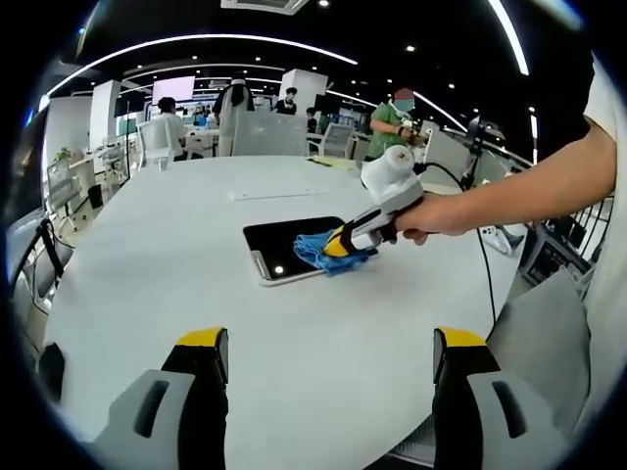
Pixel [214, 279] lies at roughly 28.1 cm from the camera.
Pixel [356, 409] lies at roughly 16.1 cm from the camera.
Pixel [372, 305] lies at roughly 30.0 cm from the camera.
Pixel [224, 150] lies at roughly 212.3 cm from the camera.
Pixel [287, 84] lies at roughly 470.0 cm from the camera.
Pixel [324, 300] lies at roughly 29.5 cm from the camera.
